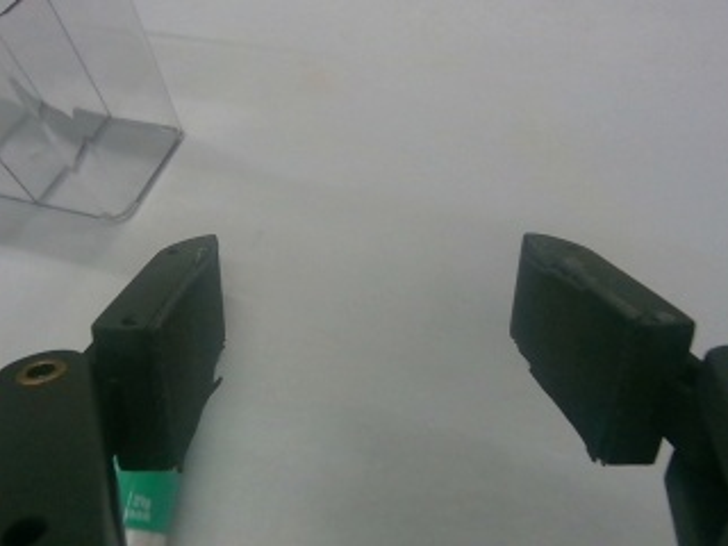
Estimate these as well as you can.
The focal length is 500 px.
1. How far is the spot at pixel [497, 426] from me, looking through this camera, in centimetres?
15.2 cm
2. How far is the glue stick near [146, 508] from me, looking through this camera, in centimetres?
12.0 cm
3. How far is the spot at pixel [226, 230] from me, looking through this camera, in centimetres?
19.5 cm
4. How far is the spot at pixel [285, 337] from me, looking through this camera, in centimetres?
16.9 cm
